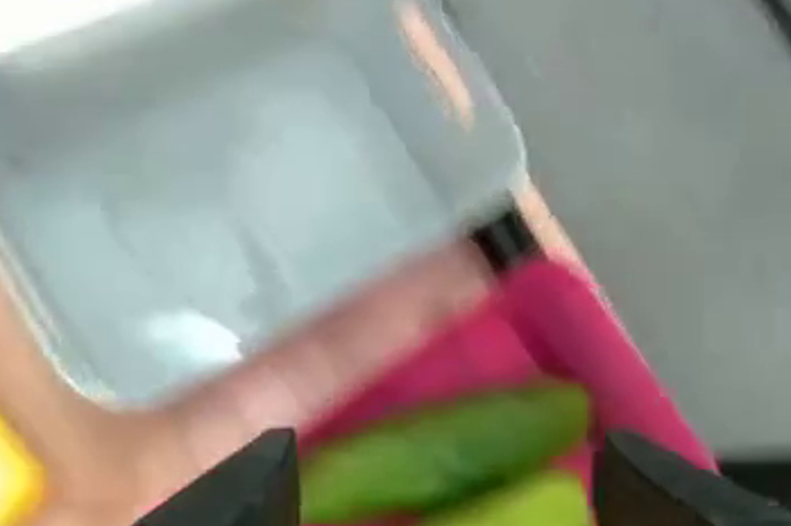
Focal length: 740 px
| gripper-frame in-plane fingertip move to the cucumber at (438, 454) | right: 1.4 cm, down: 9.6 cm |
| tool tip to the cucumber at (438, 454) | 19.7 cm |
